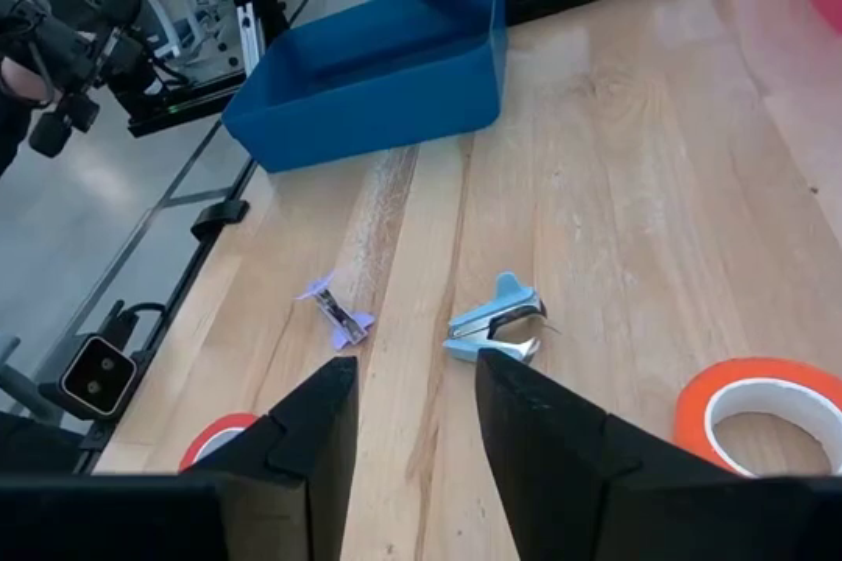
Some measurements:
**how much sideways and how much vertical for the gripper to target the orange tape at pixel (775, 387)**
143 millimeters to the right, 47 millimeters down.

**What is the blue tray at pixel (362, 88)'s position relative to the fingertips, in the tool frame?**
15 millimeters to the left, 60 millimeters up, 335 millimeters forward.

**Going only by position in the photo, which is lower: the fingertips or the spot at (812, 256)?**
The fingertips.

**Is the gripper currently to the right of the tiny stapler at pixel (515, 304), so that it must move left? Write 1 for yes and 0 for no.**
0

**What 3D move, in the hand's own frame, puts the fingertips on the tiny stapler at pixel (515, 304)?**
64 millimeters to the right, 45 millimeters down, 141 millimeters forward.

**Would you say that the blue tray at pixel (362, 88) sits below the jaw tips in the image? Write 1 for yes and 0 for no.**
0.

